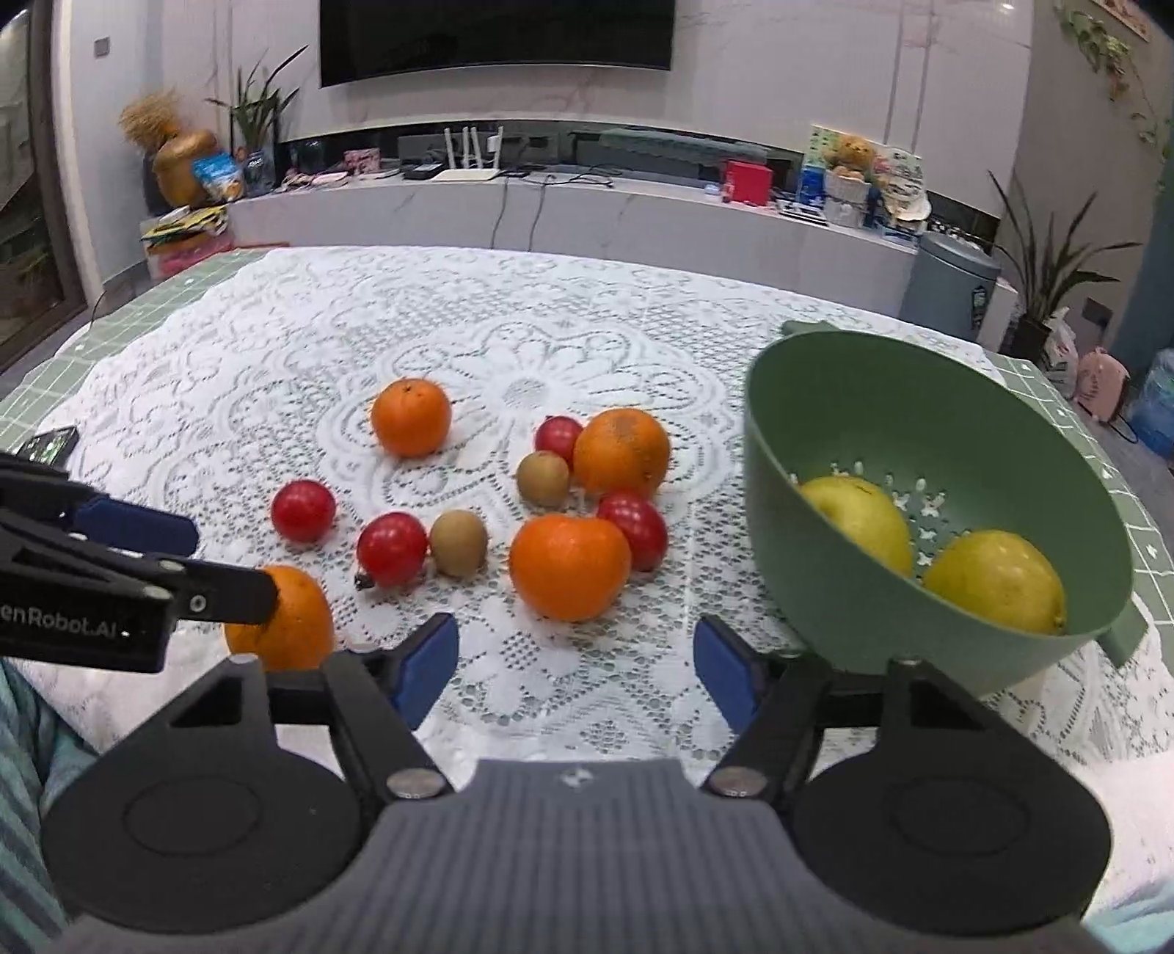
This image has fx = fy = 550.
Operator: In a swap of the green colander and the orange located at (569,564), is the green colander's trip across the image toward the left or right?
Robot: left
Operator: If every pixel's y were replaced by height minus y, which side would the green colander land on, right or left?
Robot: right
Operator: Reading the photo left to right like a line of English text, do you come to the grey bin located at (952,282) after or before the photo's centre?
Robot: after
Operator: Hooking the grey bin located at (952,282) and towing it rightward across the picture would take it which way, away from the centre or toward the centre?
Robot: away from the centre
